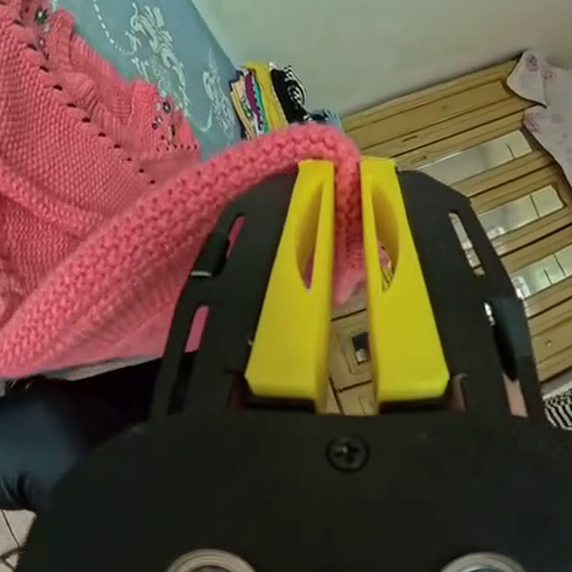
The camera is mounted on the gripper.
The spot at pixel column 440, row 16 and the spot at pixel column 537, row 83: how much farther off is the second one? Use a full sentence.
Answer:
The depth of the spot at pixel column 537, row 83 exceeds that of the spot at pixel column 440, row 16 by 1.1 ft.
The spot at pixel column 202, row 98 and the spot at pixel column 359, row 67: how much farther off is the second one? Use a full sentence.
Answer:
The depth of the spot at pixel column 359, row 67 exceeds that of the spot at pixel column 202, row 98 by 2.4 ft.
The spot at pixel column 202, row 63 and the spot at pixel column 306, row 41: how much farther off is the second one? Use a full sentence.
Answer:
The depth of the spot at pixel column 306, row 41 exceeds that of the spot at pixel column 202, row 63 by 1.2 ft.
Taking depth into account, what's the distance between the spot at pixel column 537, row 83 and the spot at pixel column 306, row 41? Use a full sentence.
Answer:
The spot at pixel column 537, row 83 and the spot at pixel column 306, row 41 sit about 5.1 ft from each other.
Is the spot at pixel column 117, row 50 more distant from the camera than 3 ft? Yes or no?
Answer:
No
